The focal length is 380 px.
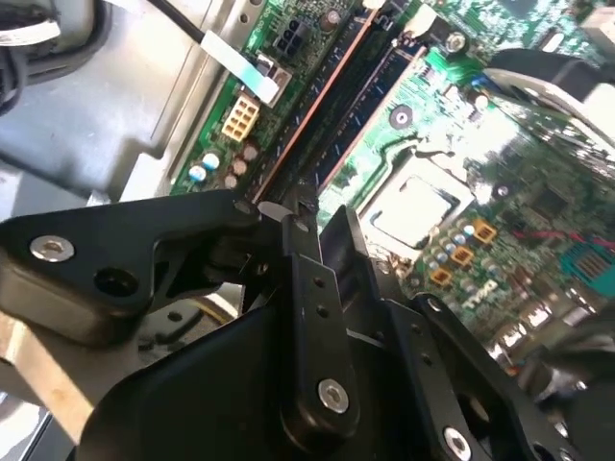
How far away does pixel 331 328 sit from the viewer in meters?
0.078

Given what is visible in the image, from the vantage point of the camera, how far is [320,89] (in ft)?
0.506

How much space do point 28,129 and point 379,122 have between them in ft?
0.597

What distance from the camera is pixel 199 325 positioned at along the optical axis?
0.264 m

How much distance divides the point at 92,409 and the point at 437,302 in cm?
9.6

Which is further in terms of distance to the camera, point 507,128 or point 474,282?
point 474,282

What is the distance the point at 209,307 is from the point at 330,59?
0.163 m

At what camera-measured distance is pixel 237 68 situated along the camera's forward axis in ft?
0.512

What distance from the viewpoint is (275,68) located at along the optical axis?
6.53 inches

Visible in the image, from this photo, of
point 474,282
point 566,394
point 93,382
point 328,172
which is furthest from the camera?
point 474,282

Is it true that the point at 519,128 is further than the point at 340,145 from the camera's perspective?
Yes

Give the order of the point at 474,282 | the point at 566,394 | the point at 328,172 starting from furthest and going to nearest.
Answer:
the point at 474,282, the point at 566,394, the point at 328,172

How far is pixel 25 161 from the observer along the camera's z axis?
206 mm

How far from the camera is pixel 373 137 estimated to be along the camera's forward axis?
0.192 metres

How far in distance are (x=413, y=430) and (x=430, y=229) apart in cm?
16.3

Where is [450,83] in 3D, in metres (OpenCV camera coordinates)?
(0.069, -0.070, 0.180)

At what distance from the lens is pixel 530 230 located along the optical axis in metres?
0.227

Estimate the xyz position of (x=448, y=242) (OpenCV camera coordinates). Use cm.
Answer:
(8.3, 0.7, 22.2)

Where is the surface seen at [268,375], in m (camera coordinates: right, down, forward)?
(-0.007, 0.026, 0.069)

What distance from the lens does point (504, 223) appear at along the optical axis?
0.732 feet

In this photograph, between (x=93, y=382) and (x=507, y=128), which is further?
(x=507, y=128)

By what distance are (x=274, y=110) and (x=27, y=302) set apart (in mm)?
139
